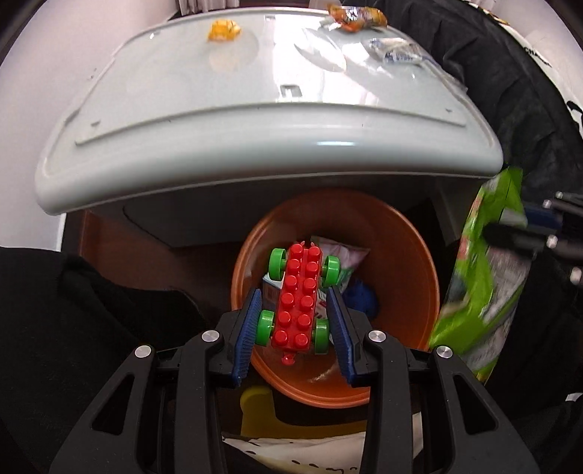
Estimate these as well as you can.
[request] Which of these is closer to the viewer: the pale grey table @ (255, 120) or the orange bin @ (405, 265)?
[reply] The pale grey table is closest.
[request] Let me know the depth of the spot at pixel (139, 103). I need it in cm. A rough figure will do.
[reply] The spot at pixel (139, 103) sits about 18 centimetres away.
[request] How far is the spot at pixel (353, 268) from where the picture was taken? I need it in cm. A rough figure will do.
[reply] The depth is 35 centimetres.
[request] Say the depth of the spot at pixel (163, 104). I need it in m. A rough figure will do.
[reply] Looks like 0.18 metres.
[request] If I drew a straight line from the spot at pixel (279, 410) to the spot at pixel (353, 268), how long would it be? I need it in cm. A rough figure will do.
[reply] roughly 27 centimetres
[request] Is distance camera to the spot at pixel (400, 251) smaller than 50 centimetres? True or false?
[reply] True
